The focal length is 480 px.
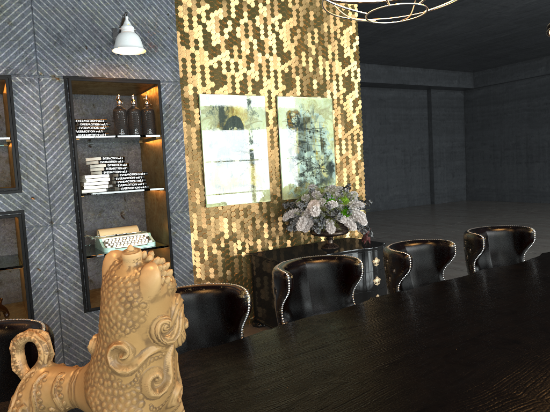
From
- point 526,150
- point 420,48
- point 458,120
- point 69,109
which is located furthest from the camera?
point 458,120

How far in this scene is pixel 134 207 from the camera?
4.53 m

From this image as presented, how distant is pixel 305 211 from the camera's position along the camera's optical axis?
15.0 ft

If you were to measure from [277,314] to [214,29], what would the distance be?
3.19 metres

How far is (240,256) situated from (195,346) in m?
2.77

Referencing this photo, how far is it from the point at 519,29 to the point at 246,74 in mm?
8694

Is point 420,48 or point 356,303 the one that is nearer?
point 356,303

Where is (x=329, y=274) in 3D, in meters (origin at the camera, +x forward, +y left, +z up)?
(2.52, -0.29, -0.39)

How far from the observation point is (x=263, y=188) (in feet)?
15.9

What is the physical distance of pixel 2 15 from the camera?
11.2 ft

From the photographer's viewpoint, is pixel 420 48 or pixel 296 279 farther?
pixel 420 48

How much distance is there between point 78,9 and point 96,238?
1.84 metres

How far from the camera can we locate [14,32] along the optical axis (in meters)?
3.45

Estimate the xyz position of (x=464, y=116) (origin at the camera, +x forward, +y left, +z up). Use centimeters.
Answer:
(1659, -659, 295)

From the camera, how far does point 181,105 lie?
4.40 metres

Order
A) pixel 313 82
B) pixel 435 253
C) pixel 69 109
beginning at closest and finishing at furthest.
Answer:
pixel 435 253 → pixel 69 109 → pixel 313 82

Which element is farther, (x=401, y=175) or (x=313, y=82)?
(x=401, y=175)

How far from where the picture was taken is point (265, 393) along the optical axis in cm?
141

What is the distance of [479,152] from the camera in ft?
53.1

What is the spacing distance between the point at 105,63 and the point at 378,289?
3267 mm

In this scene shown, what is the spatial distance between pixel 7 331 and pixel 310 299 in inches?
54.6

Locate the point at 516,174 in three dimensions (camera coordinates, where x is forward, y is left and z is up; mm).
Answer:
(15137, -7690, 863)

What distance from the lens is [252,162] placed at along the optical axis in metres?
4.78
